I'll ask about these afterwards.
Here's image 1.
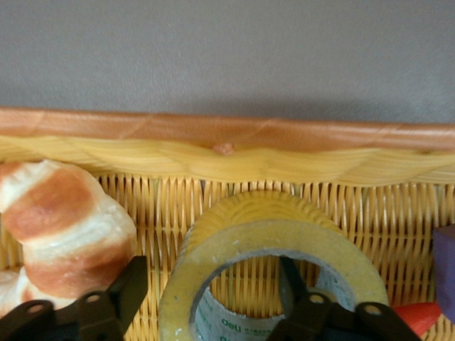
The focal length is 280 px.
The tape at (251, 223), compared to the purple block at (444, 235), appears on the left side in the image.
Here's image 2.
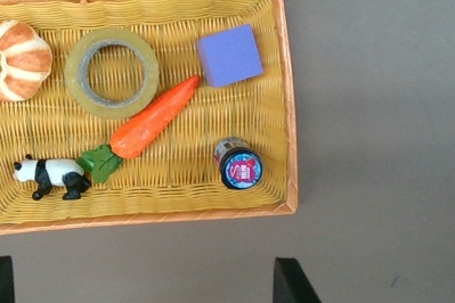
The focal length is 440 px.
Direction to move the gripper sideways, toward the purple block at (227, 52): right.
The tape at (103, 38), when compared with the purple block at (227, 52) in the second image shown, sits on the left.
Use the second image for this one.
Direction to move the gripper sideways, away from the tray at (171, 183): left.
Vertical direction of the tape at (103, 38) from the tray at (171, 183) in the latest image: up
